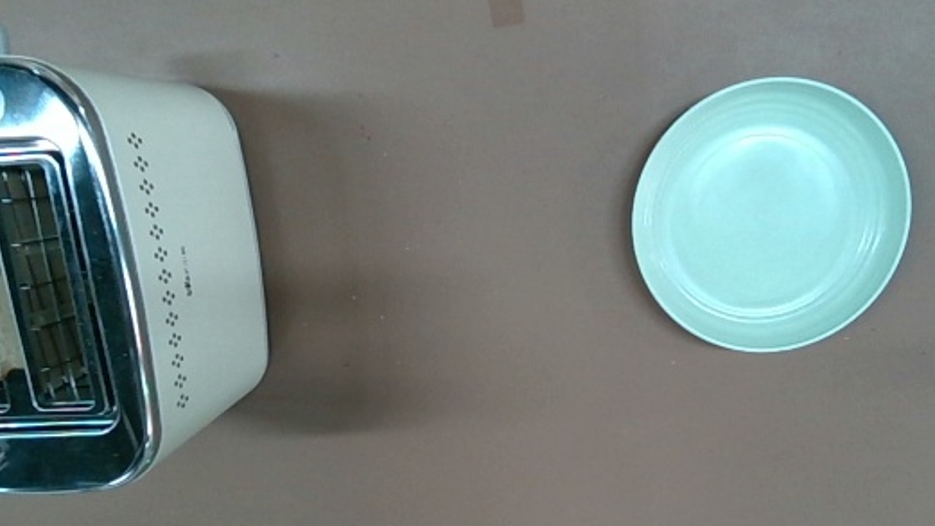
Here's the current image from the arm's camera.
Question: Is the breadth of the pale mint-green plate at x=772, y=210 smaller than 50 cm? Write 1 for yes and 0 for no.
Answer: 1

